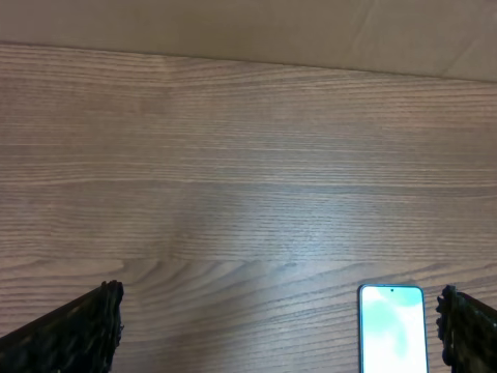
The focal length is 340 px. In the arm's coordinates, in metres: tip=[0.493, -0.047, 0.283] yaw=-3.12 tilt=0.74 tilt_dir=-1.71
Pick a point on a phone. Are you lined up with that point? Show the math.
Phone: pixel (391, 307)
Going straight down, the gripper lands at: (242, 287)
Gap right in the image ≈ 0.168 m
Gap up in the image ≈ -0.021 m
Image right, in the arm's axes = (cos(yaw), sin(yaw)) = (cos(-3.12), sin(-3.12)) = (-1.000, -0.022)
Image up, in the arm's axes = (-sin(yaw), cos(yaw)) = (0.022, -1.000)
Move = gap right × image right + gap up × image up = 0.168 × (-1.000, -0.022) + (-0.021) × (0.022, -1.000) = (-0.168, 0.017) m
Target = tip + move = (0.493, -0.047) + (-0.168, 0.017) = (0.325, -0.030) m
Distance to move = √((-0.168)² + 0.017²) = 0.169 m
Lined up (within 0.02 m)? 0.169 ≥ 0.02, so no
